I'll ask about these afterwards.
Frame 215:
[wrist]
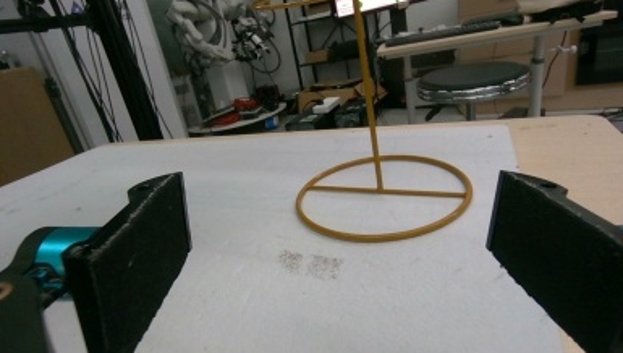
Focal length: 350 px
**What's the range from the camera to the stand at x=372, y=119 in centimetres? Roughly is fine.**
~30 centimeters.

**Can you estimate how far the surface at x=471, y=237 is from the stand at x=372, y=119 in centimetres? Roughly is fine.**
~12 centimeters.

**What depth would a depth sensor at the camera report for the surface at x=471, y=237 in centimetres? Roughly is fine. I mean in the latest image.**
~25 centimeters.

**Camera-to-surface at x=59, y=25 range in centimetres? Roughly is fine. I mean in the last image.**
~125 centimeters.

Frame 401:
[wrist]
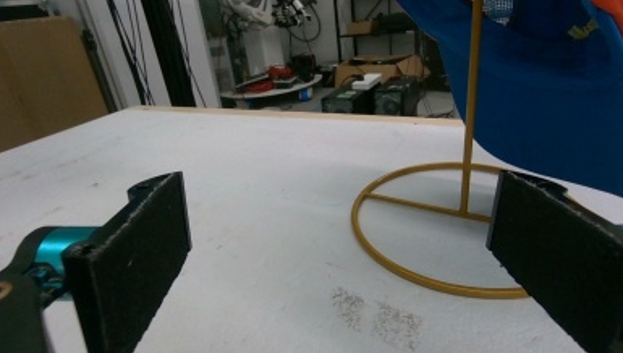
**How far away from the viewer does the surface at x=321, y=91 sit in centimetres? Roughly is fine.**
~318 centimeters.

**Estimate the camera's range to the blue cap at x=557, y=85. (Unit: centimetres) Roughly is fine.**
~19 centimeters.

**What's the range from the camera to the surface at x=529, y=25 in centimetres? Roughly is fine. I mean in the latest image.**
~20 centimeters.

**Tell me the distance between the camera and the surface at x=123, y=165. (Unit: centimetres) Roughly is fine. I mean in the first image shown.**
~58 centimeters.

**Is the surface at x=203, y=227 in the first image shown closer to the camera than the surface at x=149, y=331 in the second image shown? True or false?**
False.

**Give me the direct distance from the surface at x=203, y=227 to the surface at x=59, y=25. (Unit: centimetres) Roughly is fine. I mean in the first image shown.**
~138 centimeters.

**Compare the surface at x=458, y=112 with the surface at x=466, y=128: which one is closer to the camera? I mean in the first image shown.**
The surface at x=466, y=128.

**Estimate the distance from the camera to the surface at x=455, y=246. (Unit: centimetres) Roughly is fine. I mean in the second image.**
~23 centimeters.

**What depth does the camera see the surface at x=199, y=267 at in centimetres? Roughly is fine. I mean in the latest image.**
~24 centimeters.

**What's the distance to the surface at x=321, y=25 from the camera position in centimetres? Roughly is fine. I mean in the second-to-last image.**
~333 centimeters.

